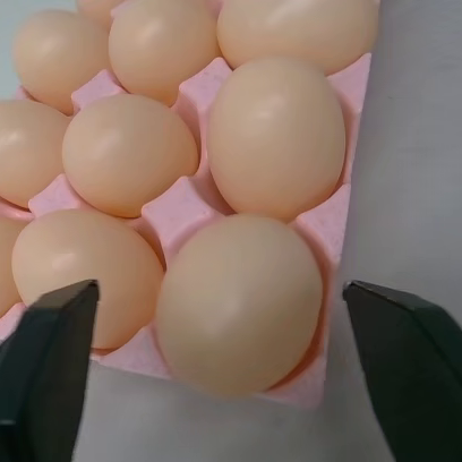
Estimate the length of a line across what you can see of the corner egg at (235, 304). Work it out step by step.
Actual size ≈ 3.7 cm
Endpoints: (161, 288), (317, 322)
Size in the image = √((317 - 161)² + (322 - 288)²) = 160 px
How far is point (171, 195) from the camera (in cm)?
12.8
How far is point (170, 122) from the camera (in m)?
0.14
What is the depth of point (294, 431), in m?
0.12
